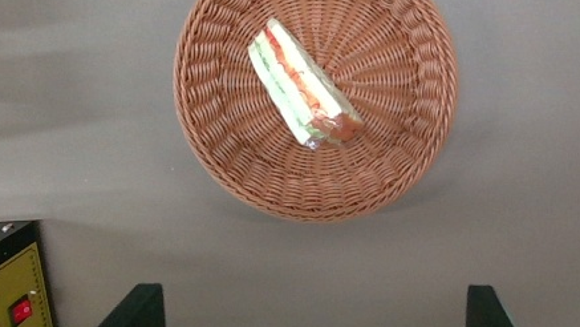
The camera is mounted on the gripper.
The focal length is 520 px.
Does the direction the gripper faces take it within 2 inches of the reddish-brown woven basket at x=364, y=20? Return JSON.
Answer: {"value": false}
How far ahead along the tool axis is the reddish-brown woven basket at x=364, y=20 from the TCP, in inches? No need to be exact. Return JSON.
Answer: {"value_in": 16}
